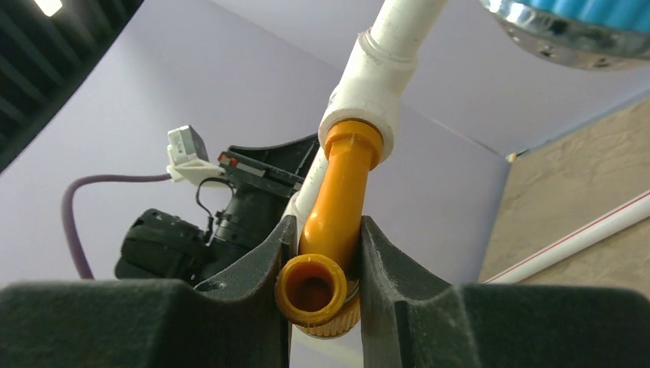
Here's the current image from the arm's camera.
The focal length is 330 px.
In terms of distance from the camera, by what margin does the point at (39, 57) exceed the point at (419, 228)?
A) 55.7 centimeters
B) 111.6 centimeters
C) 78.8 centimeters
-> B) 111.6 centimeters
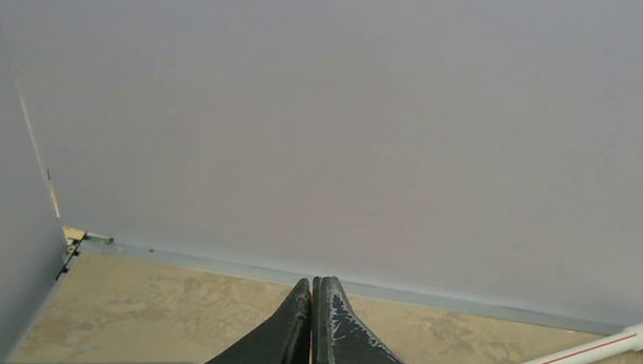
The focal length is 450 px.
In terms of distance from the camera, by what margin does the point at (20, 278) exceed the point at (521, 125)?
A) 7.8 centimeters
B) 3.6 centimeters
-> A) 7.8 centimeters
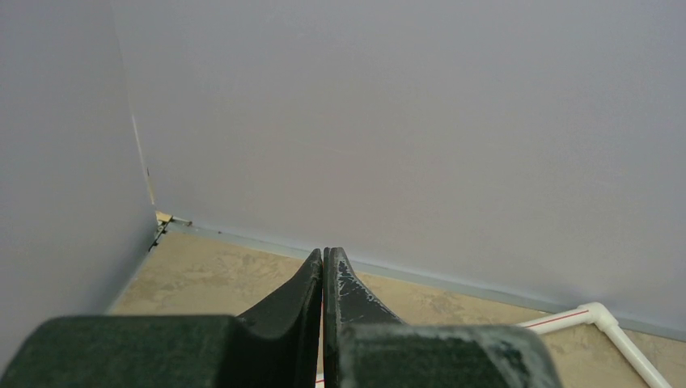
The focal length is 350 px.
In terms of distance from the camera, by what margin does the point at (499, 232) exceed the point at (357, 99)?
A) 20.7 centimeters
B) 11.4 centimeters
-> B) 11.4 centimeters
